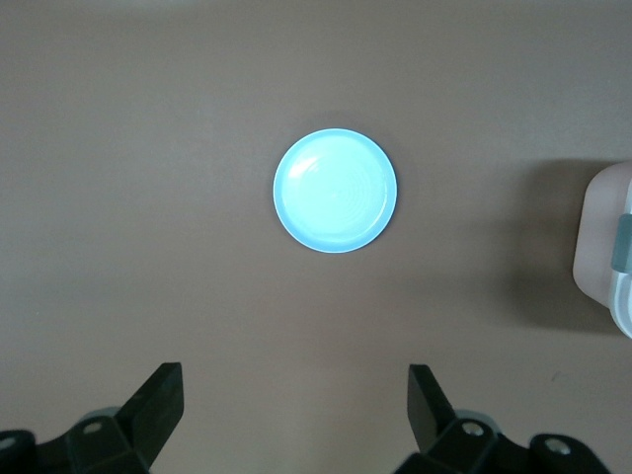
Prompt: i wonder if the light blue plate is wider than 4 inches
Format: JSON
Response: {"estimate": true}

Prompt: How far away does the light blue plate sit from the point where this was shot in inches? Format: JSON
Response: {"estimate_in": 22.9}

